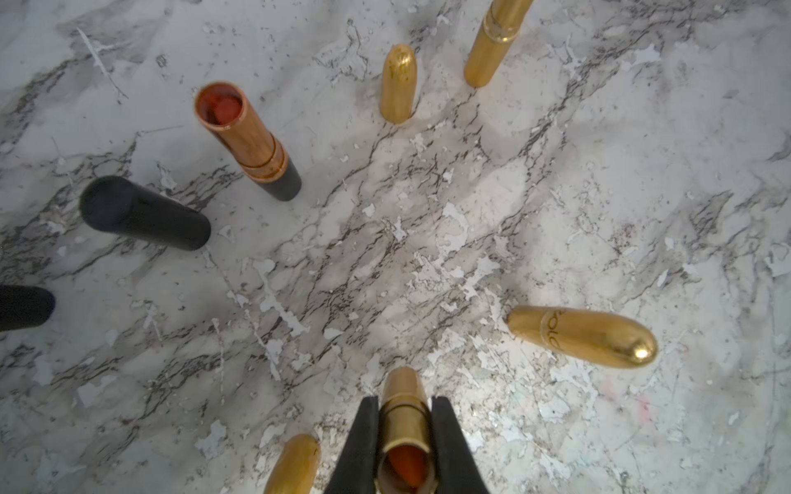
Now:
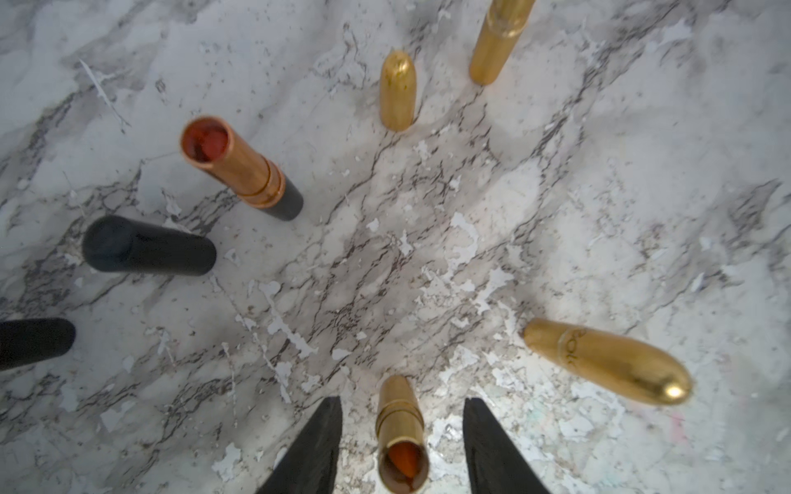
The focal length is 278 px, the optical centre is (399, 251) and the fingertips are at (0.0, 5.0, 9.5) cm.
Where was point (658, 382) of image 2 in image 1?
[628, 345]
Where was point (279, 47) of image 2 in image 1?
[283, 35]
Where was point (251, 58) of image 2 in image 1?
[256, 43]
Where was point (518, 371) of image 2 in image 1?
[502, 355]
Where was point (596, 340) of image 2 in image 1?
[575, 316]
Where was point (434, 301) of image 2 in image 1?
[425, 285]
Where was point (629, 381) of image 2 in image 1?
[603, 347]
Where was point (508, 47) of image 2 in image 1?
[501, 53]
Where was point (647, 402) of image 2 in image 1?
[619, 366]
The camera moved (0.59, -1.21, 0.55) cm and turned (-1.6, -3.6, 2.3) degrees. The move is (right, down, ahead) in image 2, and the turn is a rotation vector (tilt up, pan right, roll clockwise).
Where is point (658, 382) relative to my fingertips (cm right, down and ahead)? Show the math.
Match in image 1: (628, 345)
Lens distortion: small
Corrected for the turn = (628, 345) rotated by (1.6, 3.6, -2.3) degrees = (660, 331)
Disparity in y = 331 − 382 = -51 px
Pixels from centre = 331 − 251 = 80 px
Depth = (focal length × move down − pixels from centre × move ahead) / disparity = (278 × (-1.21) − 80 × 0.55) / (-51) = (-336.38 − 44) / (-51) = -380.38 / (-51) = 7.5 cm
Right of the camera ≈ 7.0 cm
Down from the camera ≈ 3.3 cm
From the fingertips = (right, down, depth) − fingertips = (7.0, 3.3, 7.5) − (0.0, 5.0, 9.5) = (7.0, -1.7, -2.0) cm
Would the fingertips close on that exact spot? no
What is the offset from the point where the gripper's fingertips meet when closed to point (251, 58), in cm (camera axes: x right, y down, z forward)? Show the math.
Match in image 1: (256, 43)
Lens distortion: small
Corrected for the turn = (256, 43) rotated by (1.6, 3.6, -2.3) degrees = (267, 43)
Disparity in x = 267 − 251 = 16 px
Pixels from centre = 267 − 399 = -132 px
Depth = (focal length × move right − pixels from centre × move ahead) / disparity = (278 × 0.59 − (-132) × 0.55) / 16 = (164.02 − (-72.6)) / 16 = 236.62 / 16 = 14.8 cm
Right of the camera ≈ -7.9 cm
Down from the camera ≈ -9.7 cm
From the fingertips = (right, down, depth) − fingertips = (-7.9, -9.7, 14.8) − (0.0, 5.0, 9.5) = (-7.9, -14.7, 5.3) cm
Would the fingertips close on that exact spot? no
